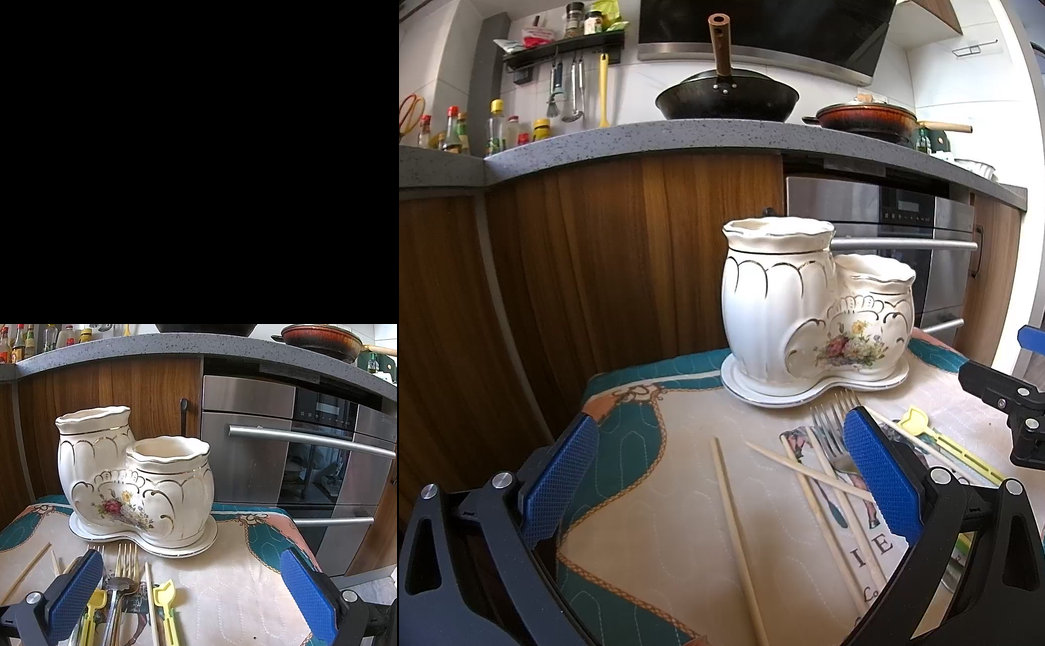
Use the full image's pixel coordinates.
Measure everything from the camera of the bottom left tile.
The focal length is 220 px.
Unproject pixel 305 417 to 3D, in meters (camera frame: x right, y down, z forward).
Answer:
(0.239, -0.152, 0.434)

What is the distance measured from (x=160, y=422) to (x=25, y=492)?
425 mm

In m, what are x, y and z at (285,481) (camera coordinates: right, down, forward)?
(0.208, -0.009, 0.501)

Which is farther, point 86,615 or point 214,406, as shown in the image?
point 214,406

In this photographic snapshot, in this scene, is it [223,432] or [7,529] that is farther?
[223,432]

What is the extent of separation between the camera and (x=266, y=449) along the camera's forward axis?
464mm

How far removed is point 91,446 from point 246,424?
34.0cm

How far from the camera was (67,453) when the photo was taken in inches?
7.19

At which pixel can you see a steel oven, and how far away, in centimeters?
(300, 457), 47.4 centimeters

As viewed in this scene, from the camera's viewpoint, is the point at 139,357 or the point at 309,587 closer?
the point at 309,587

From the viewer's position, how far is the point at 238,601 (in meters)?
0.179

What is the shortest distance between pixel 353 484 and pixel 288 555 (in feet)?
1.822

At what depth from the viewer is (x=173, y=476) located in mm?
182

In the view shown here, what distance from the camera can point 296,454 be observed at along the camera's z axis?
0.471m

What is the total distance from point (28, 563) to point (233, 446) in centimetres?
42.4

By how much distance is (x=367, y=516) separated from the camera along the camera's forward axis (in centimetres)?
54.5

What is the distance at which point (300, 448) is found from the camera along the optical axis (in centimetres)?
46.4

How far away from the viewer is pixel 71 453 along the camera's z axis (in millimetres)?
182
